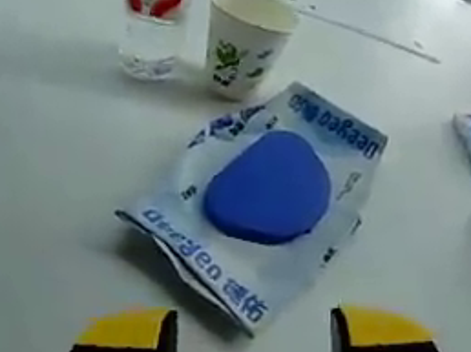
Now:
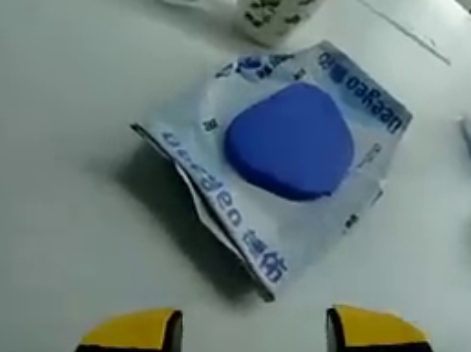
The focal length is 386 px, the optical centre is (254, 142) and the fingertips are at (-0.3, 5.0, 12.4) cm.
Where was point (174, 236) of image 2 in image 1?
[166, 290]
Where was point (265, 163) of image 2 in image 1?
[242, 216]
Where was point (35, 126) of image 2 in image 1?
[38, 220]
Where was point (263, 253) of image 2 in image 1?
[244, 298]
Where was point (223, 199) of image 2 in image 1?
[202, 259]
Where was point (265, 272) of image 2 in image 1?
[247, 314]
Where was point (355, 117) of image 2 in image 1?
[330, 151]
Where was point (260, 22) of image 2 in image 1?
[227, 81]
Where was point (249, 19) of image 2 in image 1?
[217, 80]
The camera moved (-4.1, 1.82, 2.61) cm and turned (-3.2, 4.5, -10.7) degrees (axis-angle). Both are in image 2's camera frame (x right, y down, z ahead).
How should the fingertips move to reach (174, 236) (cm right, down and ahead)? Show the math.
Match in image 1: (166, 290)
Lens distortion: too large to triangulate
Depth ≈ 17.6 cm
Right of the camera ≈ -3.8 cm
Down from the camera ≈ 4.4 cm
From the fingertips = (right, down, depth) - fingertips = (-3.8, 4.4, 17.6) - (-0.3, 5.0, 12.4) = (-3.5, -0.6, 5.2) cm
Is that point where the fingertips would close? no
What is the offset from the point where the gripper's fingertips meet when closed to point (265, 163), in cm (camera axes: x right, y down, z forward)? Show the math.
Match in image 1: (242, 216)
Lens distortion: small
With the camera's turn undone = (242, 216) rotated by (3.2, -4.5, 10.7) degrees = (200, 188)
Disparity in x = 200 - 265 = -65 px
Pixels from centre = 200 - 254 = -54 px
Depth = (focal length · move right - pixels from centre · move ahead) / disparity = (386 · (-4.1) - (-54) · 2.61) / (-65) = (-1582.6 - (-140.94)) / (-65) = -1441.66 / (-65) = 22.2 cm
Right of the camera = (x - centre x) · depth / focal length = (265 - 254) · 22.2 / 386 = 0.6 cm
Down from the camera = (y - centre y) · depth / focal length = (163 - 142) · 22.2 / 386 = 1.2 cm
From the fingertips = (right, down, depth) - fingertips = (0.6, 1.2, 22.2) - (-0.3, 5.0, 12.4) = (0.9, -3.8, 9.8) cm
Is that point where the fingertips would close? no
